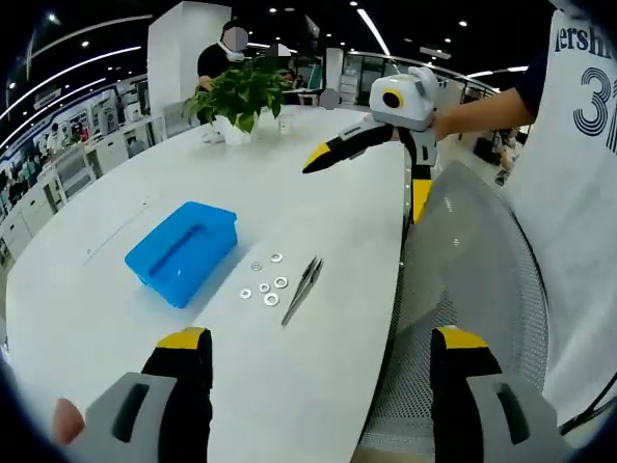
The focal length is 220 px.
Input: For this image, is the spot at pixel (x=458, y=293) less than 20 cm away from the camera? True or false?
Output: false
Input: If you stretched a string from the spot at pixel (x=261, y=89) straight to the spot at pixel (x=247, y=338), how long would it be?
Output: About 72.0 cm.
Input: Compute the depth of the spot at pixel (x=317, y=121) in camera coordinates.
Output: Maybe 111.2 cm.
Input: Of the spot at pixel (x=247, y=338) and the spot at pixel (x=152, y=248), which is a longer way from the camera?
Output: It would be the spot at pixel (x=152, y=248).
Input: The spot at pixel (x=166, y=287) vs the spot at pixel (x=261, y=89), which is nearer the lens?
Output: The spot at pixel (x=166, y=287) is closer.
